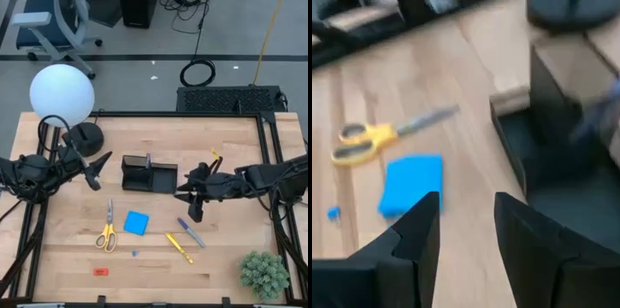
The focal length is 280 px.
Right now, the organizer seen at <574, 162> is 22.9 centimeters from the gripper tips.
Along the tool axis, the pen seen at <610, 94> sits beyond the tool tip by 13.5 centimeters.
The left/right gap between the gripper fingers and the pen seen at <610, 94> measures 13.2 centimeters right.
The up/down move of the end effector in its own frame that lines it up with the pen seen at <610, 94> is 2.4 centimeters up.
